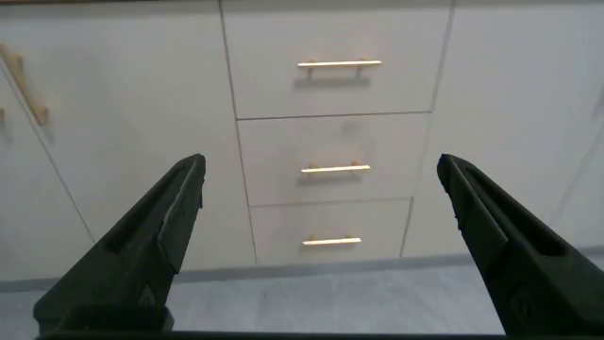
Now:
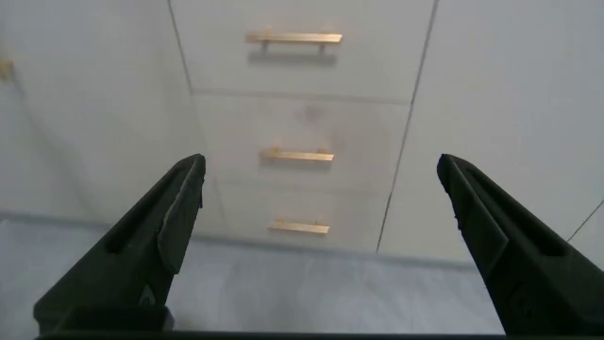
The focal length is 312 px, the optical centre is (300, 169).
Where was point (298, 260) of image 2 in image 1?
[327, 280]
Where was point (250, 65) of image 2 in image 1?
[295, 92]
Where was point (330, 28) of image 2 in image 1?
[366, 56]
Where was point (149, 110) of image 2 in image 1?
[194, 145]
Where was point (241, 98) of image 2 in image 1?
[286, 123]
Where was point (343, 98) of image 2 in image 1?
[376, 112]
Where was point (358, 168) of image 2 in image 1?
[385, 174]
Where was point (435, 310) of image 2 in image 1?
[462, 298]
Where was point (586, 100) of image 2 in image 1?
[551, 93]
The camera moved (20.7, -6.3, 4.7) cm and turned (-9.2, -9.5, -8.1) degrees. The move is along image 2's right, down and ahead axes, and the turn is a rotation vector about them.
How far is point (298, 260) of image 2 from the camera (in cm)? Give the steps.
Same point in image 1: (327, 280)
Lens distortion: small
Corrected for the turn = (327, 280) rotated by (9.2, 9.5, 8.1) degrees = (366, 234)
Parallax in x = 366 - 298 = 68 px
Pixels from centre = 366 - 300 = 66 px
Depth = (focal length · move right - pixels from centre · move ahead) / parallax = (312 · 20.7 - 66 · 4.7) / 68 = (6458.4 - 310.2) / 68 = 6148.2 / 68 = 90.4 cm
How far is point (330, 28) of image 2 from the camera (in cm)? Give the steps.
Same point in image 1: (366, 56)
Lens distortion: small
Corrected for the turn = (366, 56) rotated by (9.2, 9.5, 8.1) degrees = (452, 3)
Parallax in x = 452 - 330 = 122 px
Pixels from centre = 452 - 300 = 152 px
Depth = (focal length · move right - pixels from centre · move ahead) / parallax = (312 · 20.7 - 152 · 4.7) / 122 = (6458.4 - 714.4) / 122 = 5744 / 122 = 47.1 cm
